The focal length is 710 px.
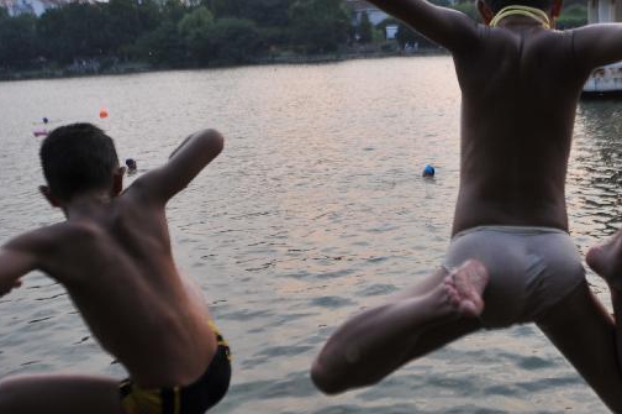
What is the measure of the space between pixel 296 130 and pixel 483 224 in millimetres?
30452

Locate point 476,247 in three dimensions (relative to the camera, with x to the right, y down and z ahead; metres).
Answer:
(0.86, 0.21, 3.62)

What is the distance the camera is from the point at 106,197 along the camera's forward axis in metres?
3.85

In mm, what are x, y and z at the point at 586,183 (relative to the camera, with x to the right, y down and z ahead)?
(7446, -642, 18691)

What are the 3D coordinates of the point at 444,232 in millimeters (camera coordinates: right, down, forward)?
(2757, 533, 14378)

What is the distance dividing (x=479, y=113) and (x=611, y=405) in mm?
1902

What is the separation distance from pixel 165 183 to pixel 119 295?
64cm

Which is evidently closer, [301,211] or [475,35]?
[475,35]

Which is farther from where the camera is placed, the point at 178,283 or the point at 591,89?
the point at 591,89

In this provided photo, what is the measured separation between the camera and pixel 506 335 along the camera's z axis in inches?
363

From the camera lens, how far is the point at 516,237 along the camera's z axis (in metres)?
3.61

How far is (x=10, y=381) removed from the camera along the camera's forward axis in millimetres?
3850

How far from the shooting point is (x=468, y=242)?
3.66 m

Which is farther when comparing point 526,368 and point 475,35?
point 526,368

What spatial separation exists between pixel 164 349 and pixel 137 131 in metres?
35.0

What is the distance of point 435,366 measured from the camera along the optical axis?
8360 mm

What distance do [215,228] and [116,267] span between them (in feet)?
43.2

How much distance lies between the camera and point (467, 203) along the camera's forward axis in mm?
3780

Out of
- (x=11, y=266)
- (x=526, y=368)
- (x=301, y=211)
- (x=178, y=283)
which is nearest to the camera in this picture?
(x=11, y=266)

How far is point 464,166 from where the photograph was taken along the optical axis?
3.86 m

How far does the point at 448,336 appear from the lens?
3.63 m

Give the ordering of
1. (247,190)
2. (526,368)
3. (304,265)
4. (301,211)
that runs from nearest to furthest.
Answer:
(526,368) < (304,265) < (301,211) < (247,190)

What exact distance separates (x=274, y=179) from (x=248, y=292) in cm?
1060
